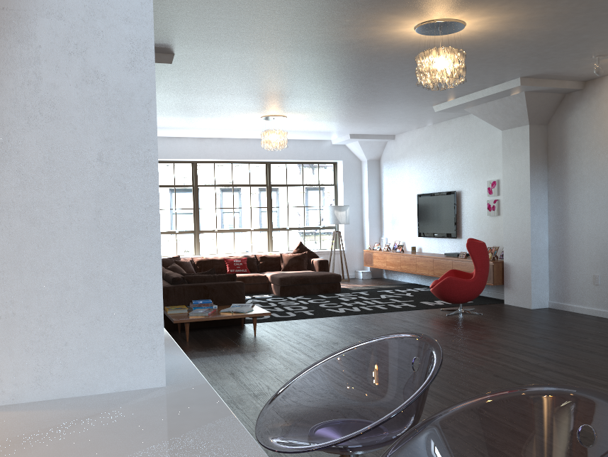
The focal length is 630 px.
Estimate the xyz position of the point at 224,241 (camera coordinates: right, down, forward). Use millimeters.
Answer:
(-1648, 275, 13160)

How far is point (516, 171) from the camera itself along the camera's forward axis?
8873 millimetres

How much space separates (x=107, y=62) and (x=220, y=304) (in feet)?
20.6

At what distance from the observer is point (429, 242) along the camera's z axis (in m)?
11.7

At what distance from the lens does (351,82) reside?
25.5 ft

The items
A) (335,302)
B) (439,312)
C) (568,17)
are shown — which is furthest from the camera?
(335,302)

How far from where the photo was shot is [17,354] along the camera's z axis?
5.63 ft

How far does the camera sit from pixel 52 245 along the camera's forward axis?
1.74 m

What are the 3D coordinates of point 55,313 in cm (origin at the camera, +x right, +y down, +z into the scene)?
(-69, 23, 175)

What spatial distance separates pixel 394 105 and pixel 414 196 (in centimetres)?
316

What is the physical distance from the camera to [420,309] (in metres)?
8.86

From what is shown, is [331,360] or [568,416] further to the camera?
[331,360]

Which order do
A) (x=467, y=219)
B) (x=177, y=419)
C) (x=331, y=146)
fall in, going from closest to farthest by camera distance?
1. (x=177, y=419)
2. (x=467, y=219)
3. (x=331, y=146)

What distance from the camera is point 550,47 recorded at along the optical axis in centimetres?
631

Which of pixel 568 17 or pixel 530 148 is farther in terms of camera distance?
pixel 530 148

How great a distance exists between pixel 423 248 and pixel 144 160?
10505mm

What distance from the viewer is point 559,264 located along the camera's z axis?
336 inches

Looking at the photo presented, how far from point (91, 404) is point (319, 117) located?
9053mm

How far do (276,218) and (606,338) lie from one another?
8.03m

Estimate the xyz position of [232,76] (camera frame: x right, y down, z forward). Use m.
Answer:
(-0.83, -1.75, 7.29)

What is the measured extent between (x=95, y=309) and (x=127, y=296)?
0.30 ft

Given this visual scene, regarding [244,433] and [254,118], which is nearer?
[244,433]

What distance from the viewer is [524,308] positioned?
8.72 meters
